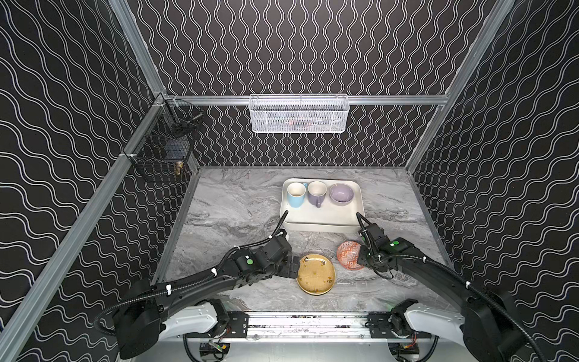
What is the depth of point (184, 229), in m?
0.99
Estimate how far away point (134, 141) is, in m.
0.76
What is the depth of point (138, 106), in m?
0.82
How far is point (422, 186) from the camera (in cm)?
115.5
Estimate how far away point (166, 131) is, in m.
1.00
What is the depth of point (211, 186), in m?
1.15
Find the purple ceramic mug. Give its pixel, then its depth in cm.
(317, 189), 108.4 cm
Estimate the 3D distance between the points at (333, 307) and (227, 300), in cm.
38.3
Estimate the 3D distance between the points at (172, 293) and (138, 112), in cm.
68.8
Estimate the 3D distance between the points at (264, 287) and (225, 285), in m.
0.36
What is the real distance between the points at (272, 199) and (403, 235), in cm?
61.4
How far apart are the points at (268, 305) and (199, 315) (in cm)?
28.1
